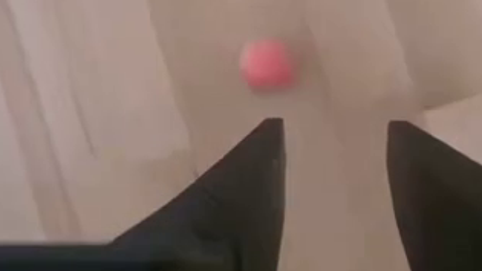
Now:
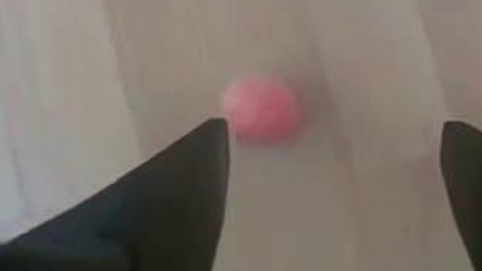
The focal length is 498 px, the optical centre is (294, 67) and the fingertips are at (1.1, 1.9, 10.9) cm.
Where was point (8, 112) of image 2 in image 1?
[72, 75]
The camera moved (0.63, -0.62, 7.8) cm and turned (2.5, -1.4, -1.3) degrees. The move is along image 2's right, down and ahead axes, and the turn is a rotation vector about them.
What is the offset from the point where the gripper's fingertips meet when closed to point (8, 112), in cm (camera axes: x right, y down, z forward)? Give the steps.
Match in image 1: (72, 75)
Lens distortion: small
Corrected for the turn = (72, 75) rotated by (-2.5, 1.4, 1.3) degrees = (86, 92)
Shift in x = 86 - 8 = 78 px
Pixels from centre = 86 - 294 = -208 px
Depth = (focal length * move right - pixels from centre * move ahead) / shift = (498 * 0.63 - (-208) * 7.8) / 78 = (313.74 - (-1622.4)) / 78 = 1936.14 / 78 = 24.8 cm
Right of the camera = (x - centre x) * depth / focal length = (8 - 294) * 24.8 / 498 = -14.2 cm
Down from the camera = (y - centre y) * depth / focal length = (112 - 67) * 24.8 / 498 = 2.2 cm
From the fingertips = (right, down, depth) - fingertips = (-14.2, 2.2, 24.8) - (1.1, 1.9, 10.9) = (-15.3, 0.3, 13.9) cm
Between the fingers? no
